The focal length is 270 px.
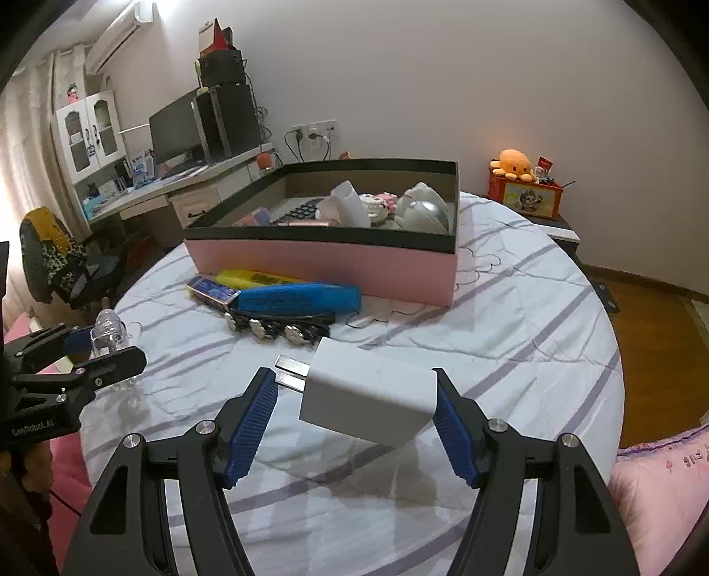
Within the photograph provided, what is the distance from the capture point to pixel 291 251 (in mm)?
217

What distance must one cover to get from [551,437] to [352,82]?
138.7cm

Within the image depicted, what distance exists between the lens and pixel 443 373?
108 millimetres

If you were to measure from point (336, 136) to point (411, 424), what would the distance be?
137.5 cm

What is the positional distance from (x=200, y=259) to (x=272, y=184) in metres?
0.184

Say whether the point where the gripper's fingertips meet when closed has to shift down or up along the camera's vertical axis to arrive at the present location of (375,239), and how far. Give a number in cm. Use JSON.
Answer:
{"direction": "up", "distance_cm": 8.1}

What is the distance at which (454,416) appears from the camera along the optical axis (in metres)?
0.083

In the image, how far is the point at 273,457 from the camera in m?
0.124

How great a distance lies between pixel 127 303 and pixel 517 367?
404mm

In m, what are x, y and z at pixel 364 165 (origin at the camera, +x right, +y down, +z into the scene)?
(0.022, -0.202, 0.365)

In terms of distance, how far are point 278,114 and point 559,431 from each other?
1543 millimetres

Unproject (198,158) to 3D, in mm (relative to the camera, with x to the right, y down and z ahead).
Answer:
(-863, -830, 1230)

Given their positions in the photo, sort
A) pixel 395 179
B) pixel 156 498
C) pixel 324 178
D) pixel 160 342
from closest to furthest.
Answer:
pixel 156 498 < pixel 160 342 < pixel 395 179 < pixel 324 178

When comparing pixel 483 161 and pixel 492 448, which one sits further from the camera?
pixel 483 161

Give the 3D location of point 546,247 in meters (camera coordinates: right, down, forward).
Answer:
(0.216, -0.062, 0.238)

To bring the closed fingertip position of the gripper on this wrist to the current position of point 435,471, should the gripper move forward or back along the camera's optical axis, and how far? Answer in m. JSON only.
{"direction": "back", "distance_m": 0.020}

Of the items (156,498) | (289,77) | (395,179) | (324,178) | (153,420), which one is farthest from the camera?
(289,77)

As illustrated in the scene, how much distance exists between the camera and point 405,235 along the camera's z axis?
0.175m

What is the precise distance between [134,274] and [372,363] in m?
2.443

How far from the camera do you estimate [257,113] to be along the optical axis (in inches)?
44.80

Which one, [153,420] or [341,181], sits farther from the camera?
[341,181]

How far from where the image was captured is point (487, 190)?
3.744ft

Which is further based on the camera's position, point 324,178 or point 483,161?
point 483,161

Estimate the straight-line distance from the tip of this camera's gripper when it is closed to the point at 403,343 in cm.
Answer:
5.8

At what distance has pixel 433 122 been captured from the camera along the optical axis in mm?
1001

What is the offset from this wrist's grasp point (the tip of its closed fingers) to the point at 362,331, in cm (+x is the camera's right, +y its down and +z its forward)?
(0.8, -1.7, 5.9)

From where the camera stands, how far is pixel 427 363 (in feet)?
0.523
